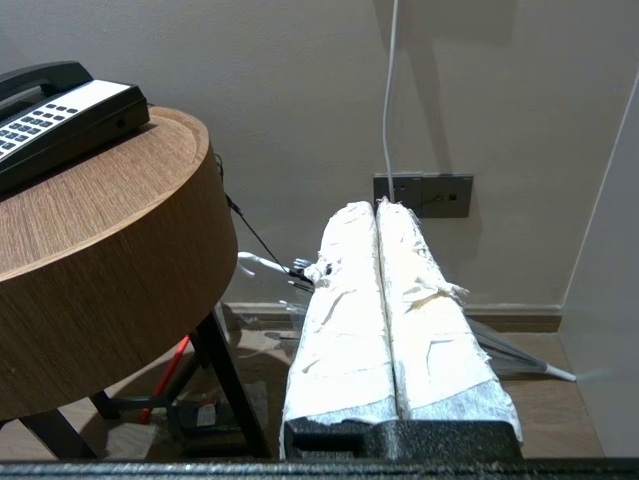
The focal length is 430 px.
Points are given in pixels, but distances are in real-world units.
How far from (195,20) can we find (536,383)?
2.913 feet

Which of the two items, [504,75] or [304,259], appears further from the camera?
[304,259]

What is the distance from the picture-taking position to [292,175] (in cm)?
77.4

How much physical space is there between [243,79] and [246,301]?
52.0 cm

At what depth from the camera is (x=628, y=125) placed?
628 millimetres

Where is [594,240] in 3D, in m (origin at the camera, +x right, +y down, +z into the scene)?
(0.492, 0.001, 0.745)

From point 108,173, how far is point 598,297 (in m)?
0.789

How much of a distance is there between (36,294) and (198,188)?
17.3cm

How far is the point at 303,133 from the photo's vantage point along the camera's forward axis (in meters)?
0.720

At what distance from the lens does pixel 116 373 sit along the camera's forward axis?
422mm

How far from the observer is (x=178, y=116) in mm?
574

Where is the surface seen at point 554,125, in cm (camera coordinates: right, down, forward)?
(37.1, -18.1, 66.2)

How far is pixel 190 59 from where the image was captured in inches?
26.11

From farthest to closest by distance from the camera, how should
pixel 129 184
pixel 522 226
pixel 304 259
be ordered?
pixel 304 259
pixel 522 226
pixel 129 184

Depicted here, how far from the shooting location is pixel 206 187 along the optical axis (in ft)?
1.533

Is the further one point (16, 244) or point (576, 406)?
point (576, 406)

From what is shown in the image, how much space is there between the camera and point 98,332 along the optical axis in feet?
1.282

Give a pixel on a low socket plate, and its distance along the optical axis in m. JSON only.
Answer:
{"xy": [442, 195], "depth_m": 0.759}
